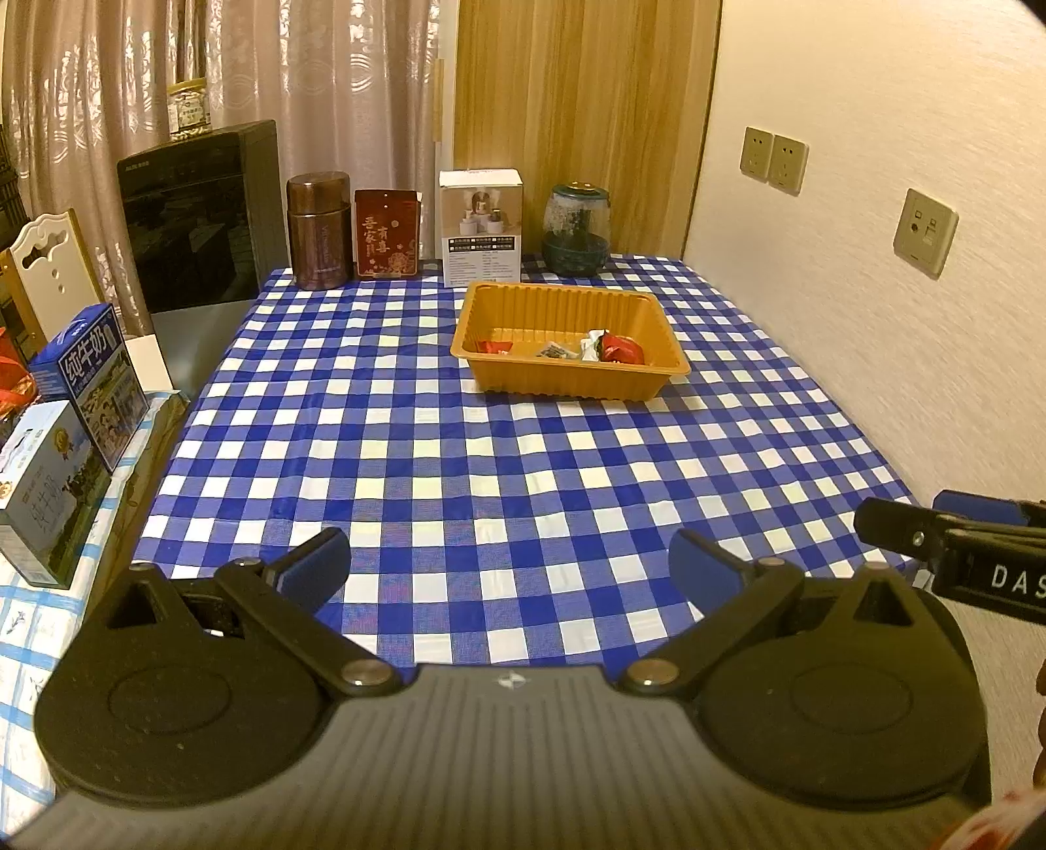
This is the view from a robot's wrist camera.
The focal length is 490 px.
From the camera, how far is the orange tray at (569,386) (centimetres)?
56 cm
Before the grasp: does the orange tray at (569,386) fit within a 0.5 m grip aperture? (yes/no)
yes
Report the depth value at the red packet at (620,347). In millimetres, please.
616 mm
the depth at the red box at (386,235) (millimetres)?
762 mm
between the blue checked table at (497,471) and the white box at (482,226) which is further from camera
the white box
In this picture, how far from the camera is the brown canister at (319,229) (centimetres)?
71 cm
